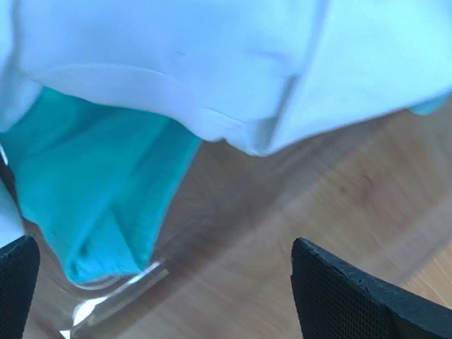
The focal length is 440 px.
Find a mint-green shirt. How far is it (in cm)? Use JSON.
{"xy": [102, 184], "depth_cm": 20.1}
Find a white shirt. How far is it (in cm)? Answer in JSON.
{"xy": [153, 35], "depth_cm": 18.3}
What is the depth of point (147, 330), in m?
0.285
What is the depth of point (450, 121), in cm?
33.6
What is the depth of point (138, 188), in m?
0.208
